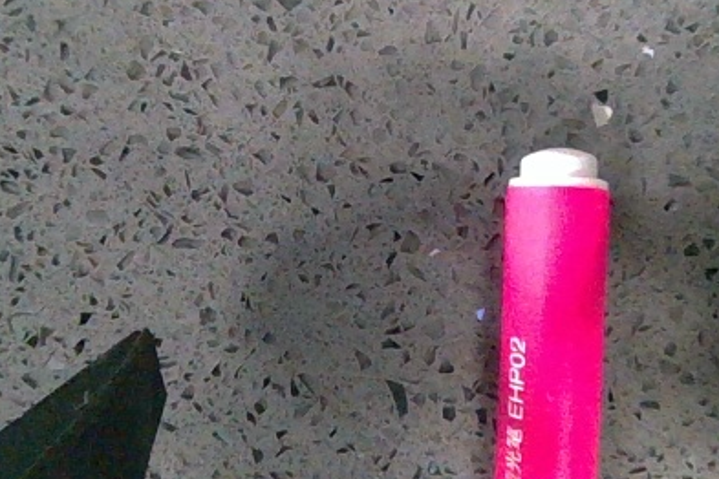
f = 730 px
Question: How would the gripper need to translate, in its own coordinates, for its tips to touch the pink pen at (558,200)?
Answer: 0.015 m right; 0.018 m up; 0.011 m forward

